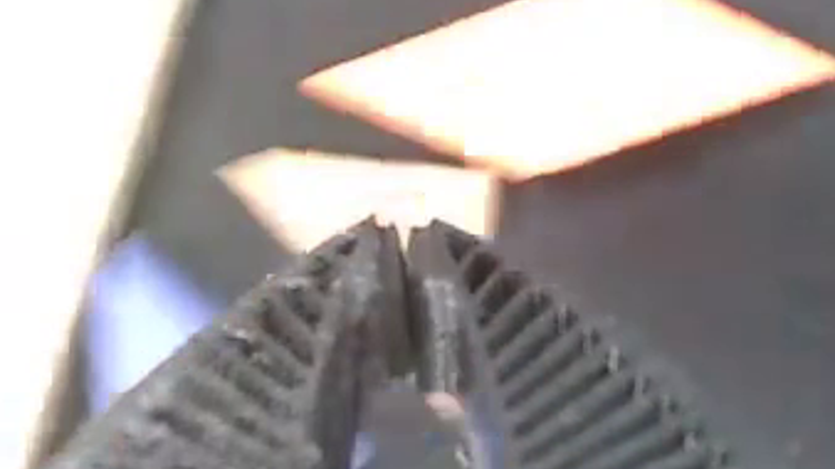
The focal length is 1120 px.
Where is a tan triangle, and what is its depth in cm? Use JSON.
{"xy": [342, 188], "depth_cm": 17.2}
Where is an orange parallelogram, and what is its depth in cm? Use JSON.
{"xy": [579, 67], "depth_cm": 17.4}
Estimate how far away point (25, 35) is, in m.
0.17
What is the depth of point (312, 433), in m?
0.09
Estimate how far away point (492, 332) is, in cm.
10.7
